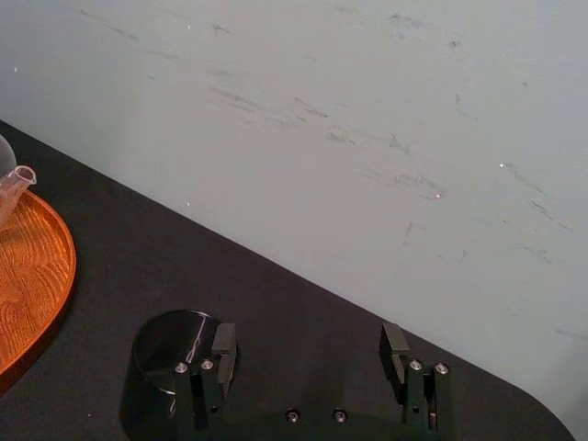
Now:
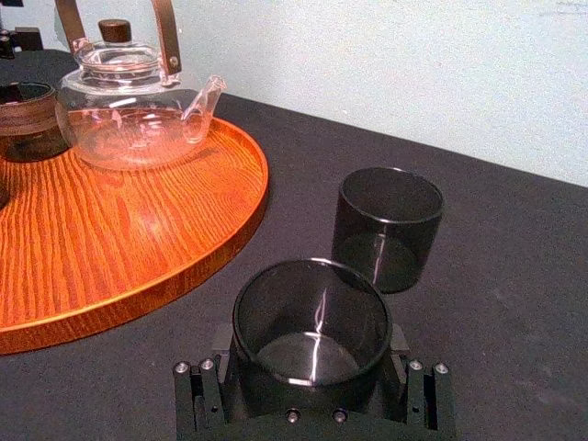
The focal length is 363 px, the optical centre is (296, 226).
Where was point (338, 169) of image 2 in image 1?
[162, 276]
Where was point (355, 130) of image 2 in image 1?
[193, 226]
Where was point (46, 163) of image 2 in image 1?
out of view
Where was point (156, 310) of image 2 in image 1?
out of view
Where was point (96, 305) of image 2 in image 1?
out of view
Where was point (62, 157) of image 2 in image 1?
out of view
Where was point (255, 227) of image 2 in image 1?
[35, 358]
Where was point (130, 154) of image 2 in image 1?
out of view
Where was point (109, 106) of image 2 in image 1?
out of view
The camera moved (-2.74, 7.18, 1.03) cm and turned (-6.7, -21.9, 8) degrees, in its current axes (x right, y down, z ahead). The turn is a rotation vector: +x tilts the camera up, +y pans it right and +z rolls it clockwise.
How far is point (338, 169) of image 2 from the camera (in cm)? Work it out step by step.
Same point in image 1: (162, 276)
Lens distortion: small
Without the rotation = (162, 276) rotated by (6.7, 21.9, -8) degrees = (311, 239)
Shift in y = 239 - 169 = 70 px
Pixels from centre = 239 - 226 = 13 px
Depth = (focal length * move down - pixels from centre * move ahead) / shift = (363 * 7.18 - 13 * 1.03) / 70 = (2606.34 - 13.39) / 70 = 2592.95 / 70 = 37.0 cm
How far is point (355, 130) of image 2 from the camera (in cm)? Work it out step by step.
Same point in image 1: (193, 226)
Lens distortion: small
Without the rotation = (193, 226) rotated by (6.7, 21.9, -8) degrees = (332, 188)
Shift in y = 188 - 130 = 58 px
Pixels from centre = 188 - 226 = -38 px
Depth = (focal length * move down - pixels from centre * move ahead) / shift = (363 * 7.18 - (-38) * 1.03) / 58 = (2606.34 - (-39.14)) / 58 = 2645.48 / 58 = 45.6 cm
